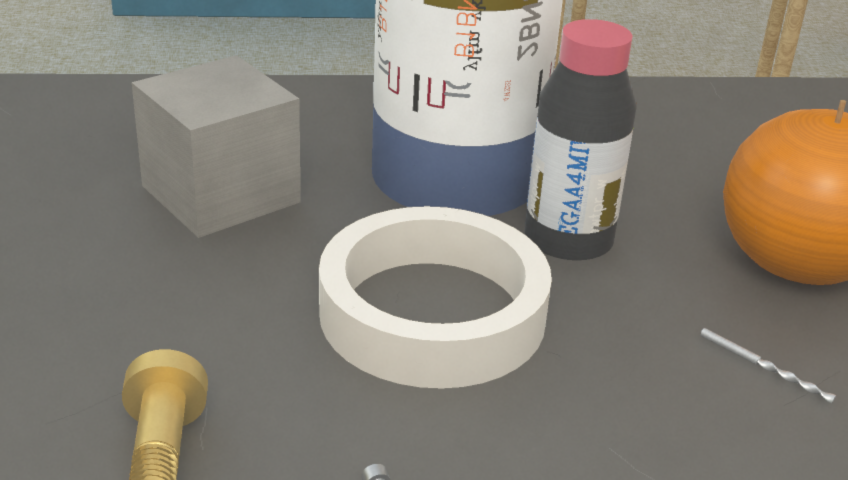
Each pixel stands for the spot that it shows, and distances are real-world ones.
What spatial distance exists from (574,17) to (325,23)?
0.561 m

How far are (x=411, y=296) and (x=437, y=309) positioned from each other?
0.047 feet

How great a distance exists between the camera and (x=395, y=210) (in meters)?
0.518

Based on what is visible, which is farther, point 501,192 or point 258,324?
point 501,192

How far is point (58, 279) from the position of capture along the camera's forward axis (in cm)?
50.3

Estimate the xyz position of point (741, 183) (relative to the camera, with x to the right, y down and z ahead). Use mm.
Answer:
(140, -25, 506)

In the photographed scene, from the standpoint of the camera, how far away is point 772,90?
698 mm

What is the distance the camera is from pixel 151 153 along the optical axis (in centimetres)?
54.8

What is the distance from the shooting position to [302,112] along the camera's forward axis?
0.644 meters

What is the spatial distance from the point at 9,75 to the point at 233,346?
0.290 metres

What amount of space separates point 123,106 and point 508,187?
0.230 metres

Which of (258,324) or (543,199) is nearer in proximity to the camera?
(258,324)

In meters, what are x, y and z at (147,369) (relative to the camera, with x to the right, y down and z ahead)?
(-0.099, 0.046, 0.411)

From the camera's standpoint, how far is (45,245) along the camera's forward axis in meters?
0.524

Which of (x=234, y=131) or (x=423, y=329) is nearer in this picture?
(x=423, y=329)

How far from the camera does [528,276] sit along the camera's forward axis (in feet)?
1.574

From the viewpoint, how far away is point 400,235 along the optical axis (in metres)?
0.514

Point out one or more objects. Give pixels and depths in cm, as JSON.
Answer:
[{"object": "bottle", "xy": [582, 143], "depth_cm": 50.0}]
